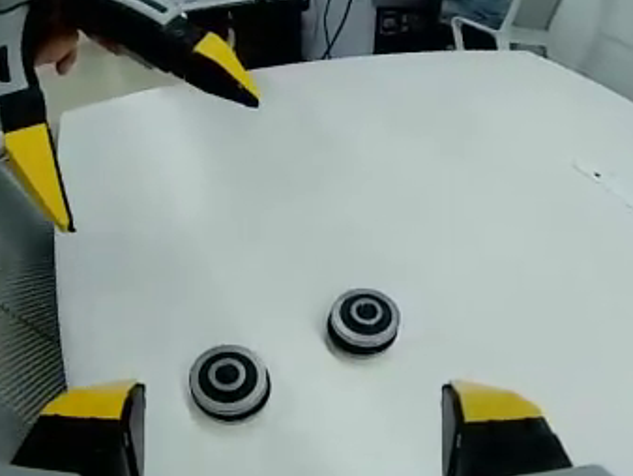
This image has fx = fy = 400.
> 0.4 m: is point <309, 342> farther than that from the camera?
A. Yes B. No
B. No
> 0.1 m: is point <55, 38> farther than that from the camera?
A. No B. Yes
B. Yes
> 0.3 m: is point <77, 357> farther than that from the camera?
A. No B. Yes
A. No
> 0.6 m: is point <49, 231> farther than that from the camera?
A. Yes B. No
B. No
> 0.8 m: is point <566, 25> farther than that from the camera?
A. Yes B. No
A. Yes
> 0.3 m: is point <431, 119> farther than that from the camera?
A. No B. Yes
B. Yes
